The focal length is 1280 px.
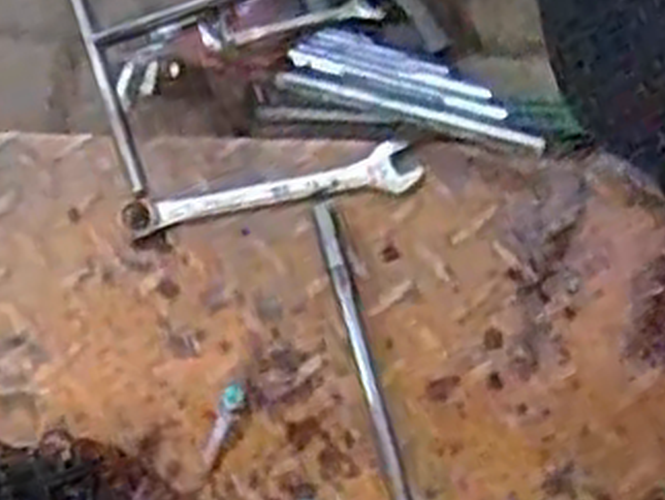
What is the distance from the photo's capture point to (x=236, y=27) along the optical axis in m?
0.687

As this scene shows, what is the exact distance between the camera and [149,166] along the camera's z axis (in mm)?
693

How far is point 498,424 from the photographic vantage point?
2.153ft

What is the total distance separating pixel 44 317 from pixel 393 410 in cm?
19.5

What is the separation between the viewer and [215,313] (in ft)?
2.257

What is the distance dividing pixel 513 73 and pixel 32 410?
313mm

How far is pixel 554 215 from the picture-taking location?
0.669 m

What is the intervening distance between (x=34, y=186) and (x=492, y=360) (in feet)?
0.885

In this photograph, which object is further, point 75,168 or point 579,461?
point 75,168

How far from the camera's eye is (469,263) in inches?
26.48

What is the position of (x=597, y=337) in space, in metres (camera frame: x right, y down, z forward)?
(0.138, 0.046, 0.659)

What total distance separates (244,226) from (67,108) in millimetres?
128

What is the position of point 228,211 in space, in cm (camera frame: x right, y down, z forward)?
(-5.6, -2.1, 69.8)

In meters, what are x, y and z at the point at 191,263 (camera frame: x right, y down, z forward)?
(-0.076, 0.007, 0.693)

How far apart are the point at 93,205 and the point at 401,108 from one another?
0.574 ft

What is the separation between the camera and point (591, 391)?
2.147ft

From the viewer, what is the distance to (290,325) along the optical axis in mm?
678

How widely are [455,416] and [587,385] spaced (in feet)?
0.231

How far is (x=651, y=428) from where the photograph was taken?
646 millimetres
